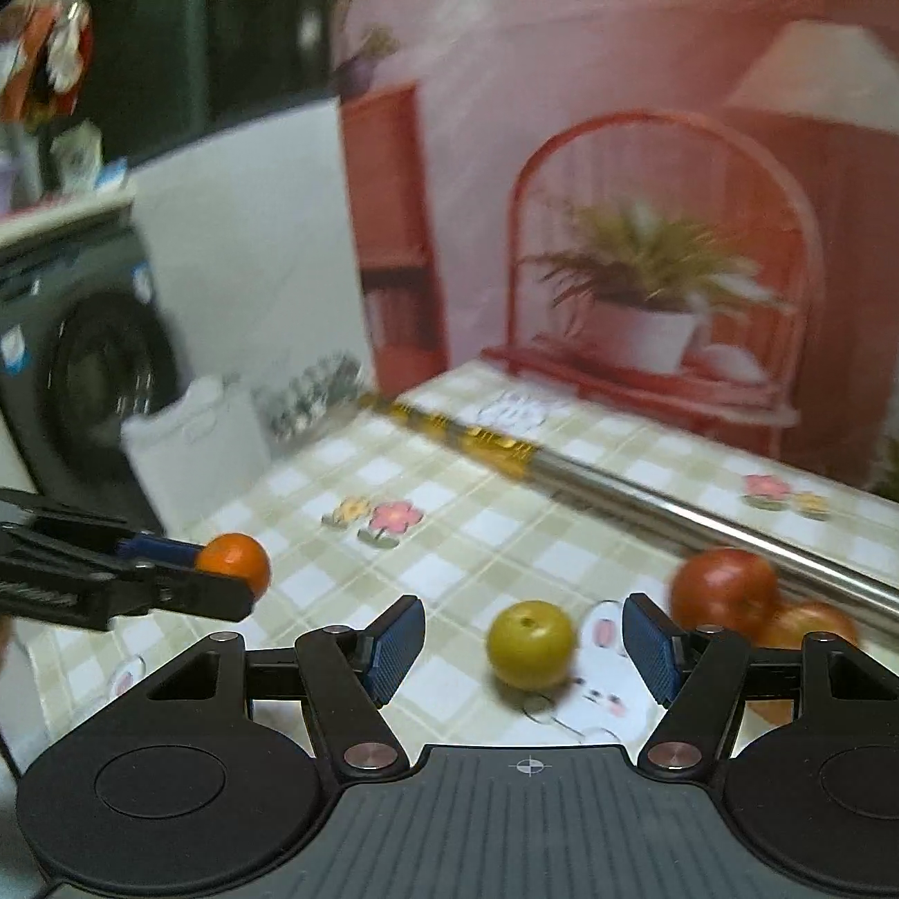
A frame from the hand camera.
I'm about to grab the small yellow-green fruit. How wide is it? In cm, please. 4.6 centimeters
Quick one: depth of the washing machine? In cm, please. 95.2 centimeters
